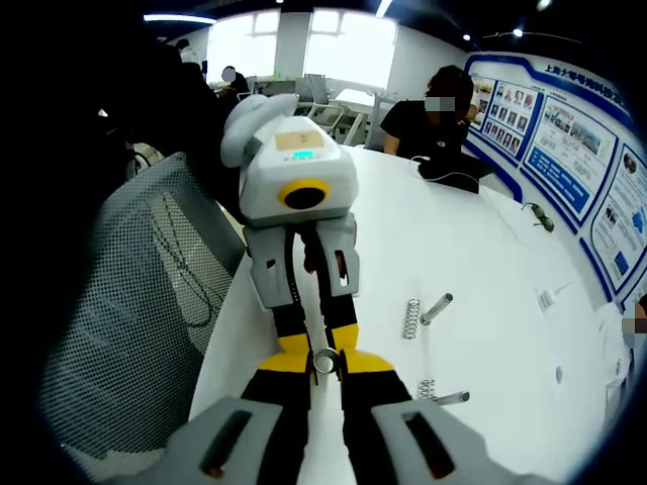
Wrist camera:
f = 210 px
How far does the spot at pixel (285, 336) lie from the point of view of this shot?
139 mm
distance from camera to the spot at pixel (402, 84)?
3079 mm
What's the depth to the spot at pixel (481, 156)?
2476 mm
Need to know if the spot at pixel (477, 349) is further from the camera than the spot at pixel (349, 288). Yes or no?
Yes
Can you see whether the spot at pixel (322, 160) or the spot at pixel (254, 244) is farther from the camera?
The spot at pixel (254, 244)
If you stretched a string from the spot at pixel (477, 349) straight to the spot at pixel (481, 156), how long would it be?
3576 mm
